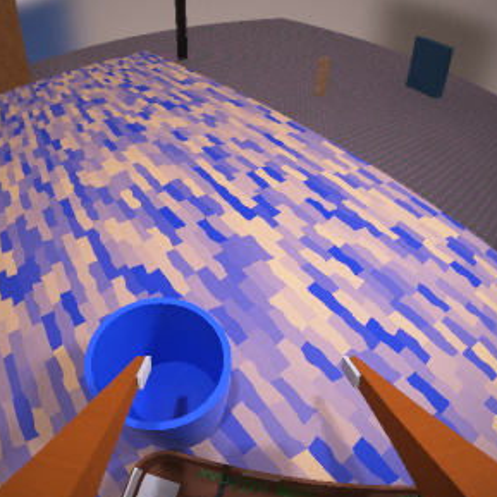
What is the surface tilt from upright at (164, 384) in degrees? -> ~90 degrees.
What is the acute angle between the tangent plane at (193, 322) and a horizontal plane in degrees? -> ~88 degrees.
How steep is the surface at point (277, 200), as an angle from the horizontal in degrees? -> ~0 degrees.
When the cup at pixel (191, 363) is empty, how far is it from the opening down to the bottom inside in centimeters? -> ~6.4 centimeters.
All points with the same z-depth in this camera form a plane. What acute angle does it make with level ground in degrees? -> ~44 degrees.
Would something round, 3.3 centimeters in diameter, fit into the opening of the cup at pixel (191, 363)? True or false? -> True.
